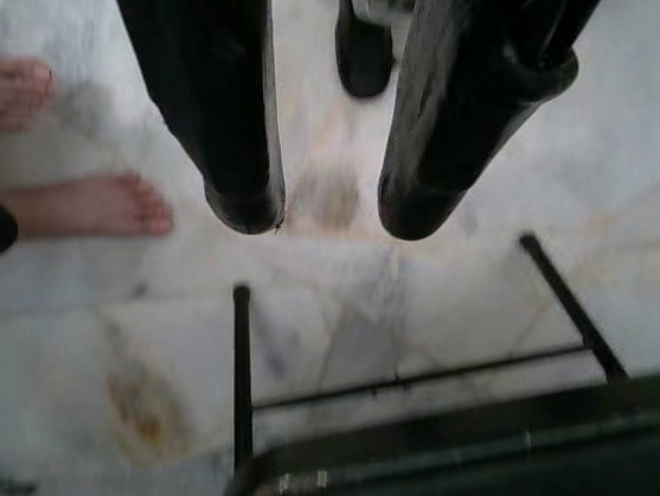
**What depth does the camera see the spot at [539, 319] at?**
679 millimetres.

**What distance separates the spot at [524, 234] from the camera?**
674 millimetres.

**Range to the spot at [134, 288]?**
656 millimetres.

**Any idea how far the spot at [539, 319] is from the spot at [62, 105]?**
711 millimetres.

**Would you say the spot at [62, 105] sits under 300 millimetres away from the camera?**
No.

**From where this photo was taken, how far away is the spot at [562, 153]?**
662 millimetres.

